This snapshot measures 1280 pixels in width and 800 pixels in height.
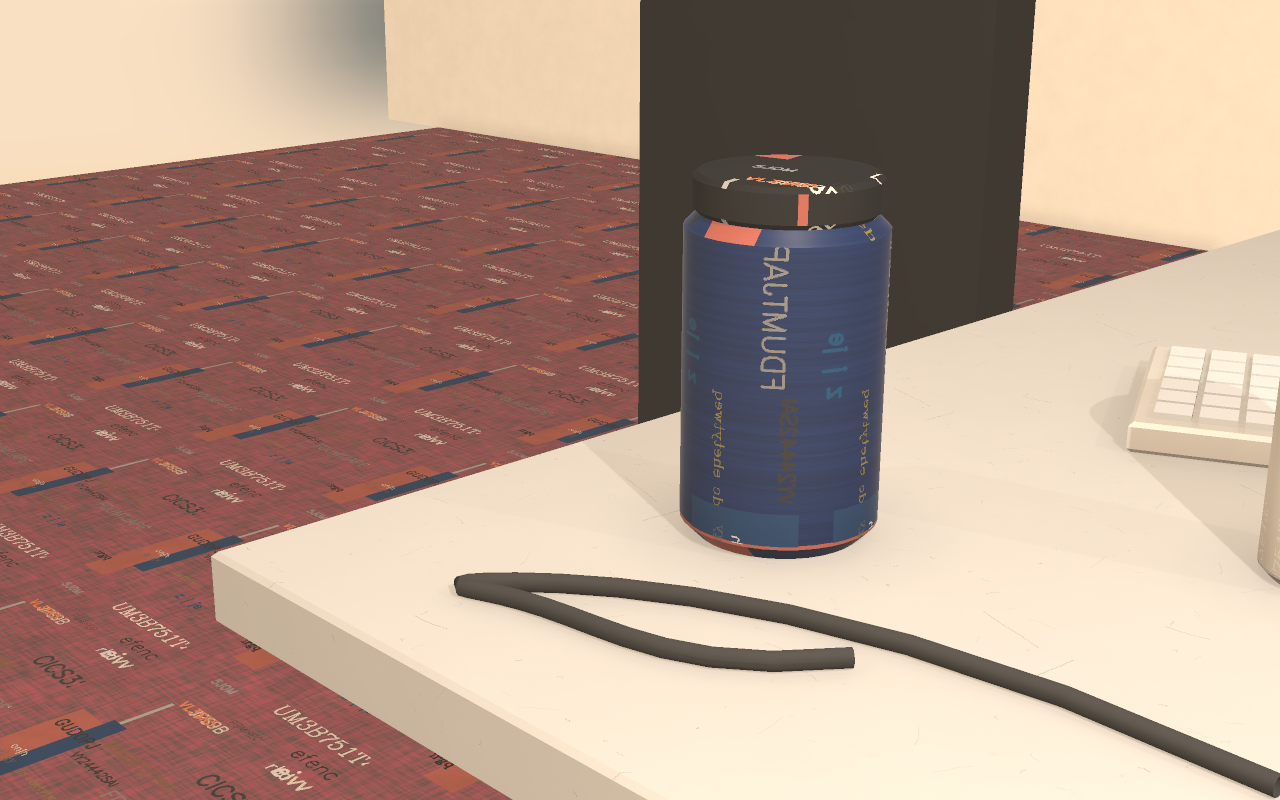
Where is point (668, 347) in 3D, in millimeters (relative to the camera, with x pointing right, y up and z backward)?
(39, 72, -2355)

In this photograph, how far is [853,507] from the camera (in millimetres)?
629

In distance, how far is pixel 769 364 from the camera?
0.603 m

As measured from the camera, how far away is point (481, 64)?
579.8cm

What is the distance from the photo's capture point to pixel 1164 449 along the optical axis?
738 mm

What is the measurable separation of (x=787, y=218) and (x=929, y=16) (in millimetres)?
1414

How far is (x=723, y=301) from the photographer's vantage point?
1.982ft

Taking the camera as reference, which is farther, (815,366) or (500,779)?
(815,366)

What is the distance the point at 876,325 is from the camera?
0.615 m

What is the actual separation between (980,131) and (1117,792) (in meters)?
1.509

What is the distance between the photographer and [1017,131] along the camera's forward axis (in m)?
1.940

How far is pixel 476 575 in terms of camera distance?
59.9cm

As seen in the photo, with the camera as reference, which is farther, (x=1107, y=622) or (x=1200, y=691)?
(x=1107, y=622)

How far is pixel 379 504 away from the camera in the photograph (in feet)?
2.237

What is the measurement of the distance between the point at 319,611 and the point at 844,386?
0.200 m

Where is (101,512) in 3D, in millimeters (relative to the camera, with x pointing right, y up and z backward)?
(-800, -167, -2539)

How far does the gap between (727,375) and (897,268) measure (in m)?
1.458

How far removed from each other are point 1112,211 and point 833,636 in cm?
401.5

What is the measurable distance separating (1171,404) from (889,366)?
0.157 metres

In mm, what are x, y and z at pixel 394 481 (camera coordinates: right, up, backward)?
(-384, -127, -2669)
